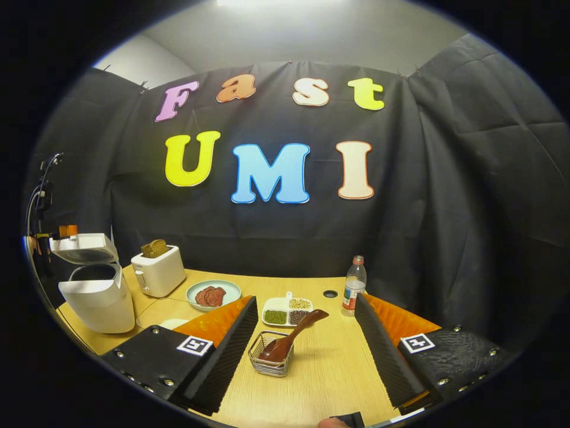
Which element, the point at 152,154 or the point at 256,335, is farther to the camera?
the point at 152,154

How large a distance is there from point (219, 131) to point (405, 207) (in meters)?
0.979

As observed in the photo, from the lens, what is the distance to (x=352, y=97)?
0.754 meters

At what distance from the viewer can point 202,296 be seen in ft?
1.876

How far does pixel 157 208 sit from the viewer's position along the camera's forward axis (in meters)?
0.878

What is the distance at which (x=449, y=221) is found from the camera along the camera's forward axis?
1.747 feet

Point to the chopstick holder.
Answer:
(272, 362)

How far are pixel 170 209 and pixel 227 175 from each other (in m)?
0.380

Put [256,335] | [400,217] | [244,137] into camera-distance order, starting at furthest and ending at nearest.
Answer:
[244,137] > [400,217] > [256,335]

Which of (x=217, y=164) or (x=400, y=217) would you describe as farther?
(x=217, y=164)

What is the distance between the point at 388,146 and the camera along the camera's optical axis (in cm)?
75.3

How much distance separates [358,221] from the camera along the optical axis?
80.8cm

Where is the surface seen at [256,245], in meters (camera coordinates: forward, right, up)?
(0.870, -0.132, -0.163)

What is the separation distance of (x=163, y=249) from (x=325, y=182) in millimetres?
754

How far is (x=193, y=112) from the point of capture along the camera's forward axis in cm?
82.8

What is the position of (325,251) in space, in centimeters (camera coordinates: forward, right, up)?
(83.8, 18.0, -19.5)

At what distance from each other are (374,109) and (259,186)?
2.385ft

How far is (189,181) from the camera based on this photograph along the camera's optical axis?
0.864 m
